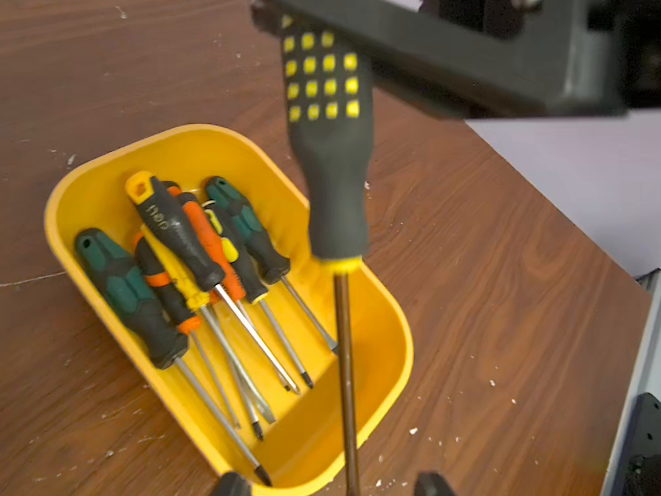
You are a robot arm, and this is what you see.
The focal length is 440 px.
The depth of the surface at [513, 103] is 0.101 metres.
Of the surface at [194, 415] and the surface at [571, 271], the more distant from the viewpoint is the surface at [571, 271].
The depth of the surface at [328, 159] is 0.108 metres.
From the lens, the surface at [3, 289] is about 0.298 metres away.
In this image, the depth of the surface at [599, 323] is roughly 0.509 metres.
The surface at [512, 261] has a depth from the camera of 0.506 metres.
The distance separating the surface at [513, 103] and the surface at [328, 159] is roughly 0.045 metres.
